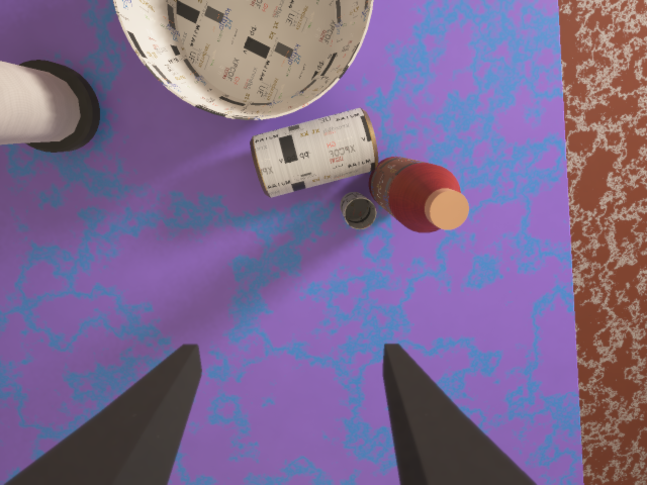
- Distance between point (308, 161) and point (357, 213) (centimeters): 11
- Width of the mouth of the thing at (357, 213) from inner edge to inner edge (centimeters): 3
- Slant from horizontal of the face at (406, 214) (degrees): 64
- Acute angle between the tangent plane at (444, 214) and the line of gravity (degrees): 90
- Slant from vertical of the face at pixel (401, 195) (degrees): 26
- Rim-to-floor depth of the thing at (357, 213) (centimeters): 5
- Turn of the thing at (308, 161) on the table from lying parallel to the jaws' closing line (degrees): 14
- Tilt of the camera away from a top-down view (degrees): 15
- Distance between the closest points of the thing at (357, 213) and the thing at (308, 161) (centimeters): 2
